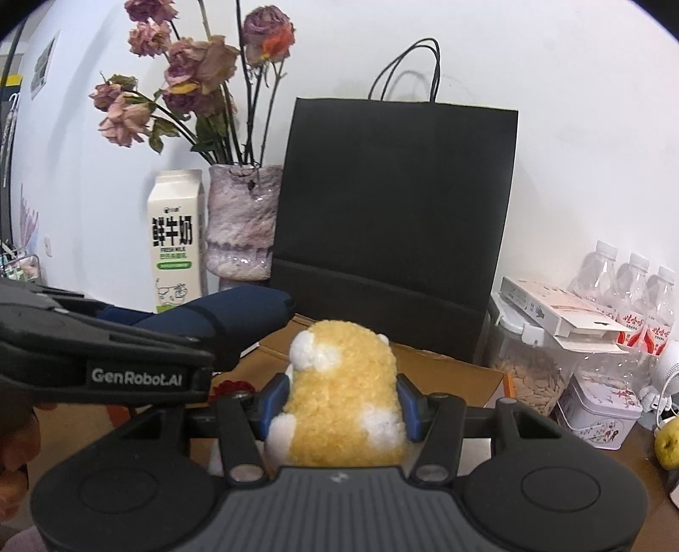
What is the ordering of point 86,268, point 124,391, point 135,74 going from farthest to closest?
point 86,268
point 135,74
point 124,391

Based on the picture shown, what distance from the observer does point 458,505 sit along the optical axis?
0.151ft

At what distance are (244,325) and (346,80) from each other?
38.6cm

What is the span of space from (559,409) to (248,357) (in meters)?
0.399

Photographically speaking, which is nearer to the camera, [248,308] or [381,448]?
[381,448]

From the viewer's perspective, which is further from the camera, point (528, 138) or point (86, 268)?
point (86, 268)

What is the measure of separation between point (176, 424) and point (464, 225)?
275 mm

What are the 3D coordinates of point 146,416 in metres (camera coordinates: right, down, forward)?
(-0.059, 0.033, 0.078)

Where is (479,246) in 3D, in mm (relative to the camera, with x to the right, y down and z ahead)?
(127, -55, 269)

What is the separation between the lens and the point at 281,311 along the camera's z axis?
8.05 inches

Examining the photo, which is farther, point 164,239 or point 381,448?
point 164,239

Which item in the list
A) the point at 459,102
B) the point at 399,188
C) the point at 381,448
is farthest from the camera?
the point at 459,102

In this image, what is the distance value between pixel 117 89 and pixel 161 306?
35.7 centimetres

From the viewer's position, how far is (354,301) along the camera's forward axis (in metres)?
0.346

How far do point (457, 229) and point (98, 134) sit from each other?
958mm

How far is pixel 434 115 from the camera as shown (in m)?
0.255

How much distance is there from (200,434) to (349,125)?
0.316m

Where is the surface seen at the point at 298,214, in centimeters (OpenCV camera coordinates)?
(-4.9, -10.4, 34.7)

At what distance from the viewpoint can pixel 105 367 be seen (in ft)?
0.220

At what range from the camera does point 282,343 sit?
0.390 m

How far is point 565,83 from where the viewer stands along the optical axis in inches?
9.97

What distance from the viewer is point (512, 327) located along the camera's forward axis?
27.3 cm

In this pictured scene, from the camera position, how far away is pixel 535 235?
0.347 metres
